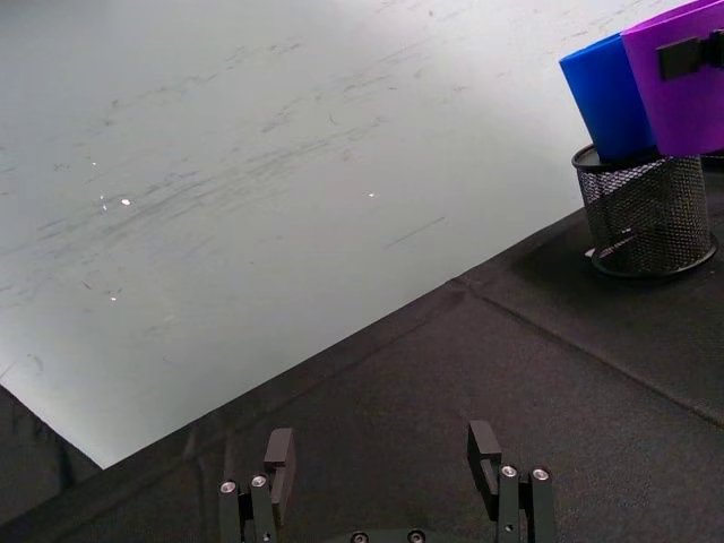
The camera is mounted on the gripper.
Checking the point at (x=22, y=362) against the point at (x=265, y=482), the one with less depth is the point at (x=265, y=482).
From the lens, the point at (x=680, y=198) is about twelve inches away.
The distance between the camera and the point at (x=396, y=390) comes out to fourteen inches.
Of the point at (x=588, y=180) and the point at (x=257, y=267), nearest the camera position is the point at (x=588, y=180).
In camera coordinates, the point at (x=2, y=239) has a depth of twenty-three inches.
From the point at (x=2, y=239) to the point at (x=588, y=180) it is twenty-seven inches.
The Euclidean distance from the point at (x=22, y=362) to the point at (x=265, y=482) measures twenty-six inches.
